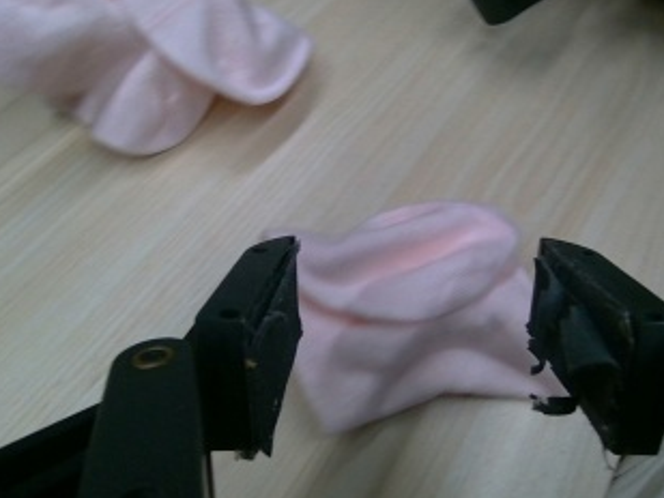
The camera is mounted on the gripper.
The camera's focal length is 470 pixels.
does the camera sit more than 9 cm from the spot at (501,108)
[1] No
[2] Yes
2
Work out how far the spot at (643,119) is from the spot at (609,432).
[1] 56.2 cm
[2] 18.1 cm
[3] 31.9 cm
2
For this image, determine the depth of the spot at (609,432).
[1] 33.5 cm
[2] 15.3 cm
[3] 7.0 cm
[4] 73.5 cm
3
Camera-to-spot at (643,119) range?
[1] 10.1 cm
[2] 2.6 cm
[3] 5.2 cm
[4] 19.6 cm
4
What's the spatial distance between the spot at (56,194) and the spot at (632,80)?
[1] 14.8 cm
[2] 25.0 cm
2
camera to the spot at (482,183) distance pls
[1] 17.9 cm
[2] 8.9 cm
1
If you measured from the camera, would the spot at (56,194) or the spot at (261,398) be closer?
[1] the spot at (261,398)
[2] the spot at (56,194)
1
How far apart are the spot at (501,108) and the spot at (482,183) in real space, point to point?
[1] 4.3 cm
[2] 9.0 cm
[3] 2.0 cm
1
